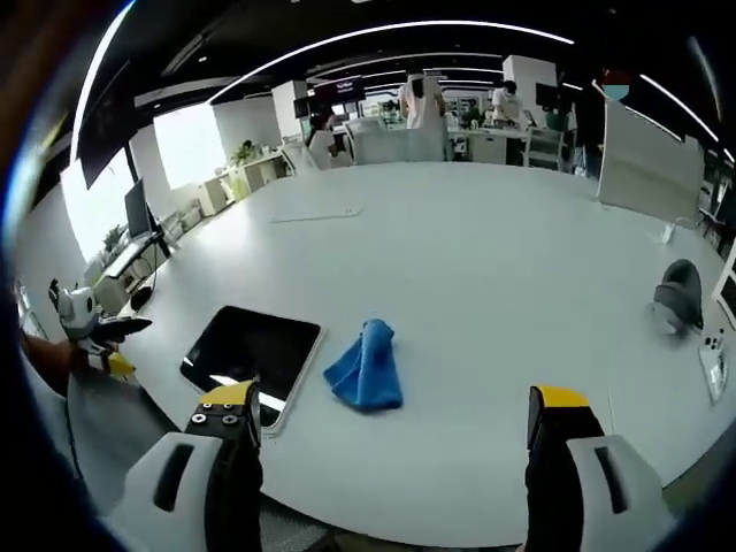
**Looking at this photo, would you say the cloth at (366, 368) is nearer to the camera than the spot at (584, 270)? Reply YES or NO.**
YES

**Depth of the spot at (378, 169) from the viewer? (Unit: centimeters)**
about 102.0 centimeters

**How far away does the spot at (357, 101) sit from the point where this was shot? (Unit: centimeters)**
about 232.4 centimeters

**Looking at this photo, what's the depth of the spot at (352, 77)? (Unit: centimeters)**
about 208.5 centimeters

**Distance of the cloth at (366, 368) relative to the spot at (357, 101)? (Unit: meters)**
about 3.060 meters

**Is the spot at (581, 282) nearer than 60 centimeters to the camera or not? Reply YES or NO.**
YES

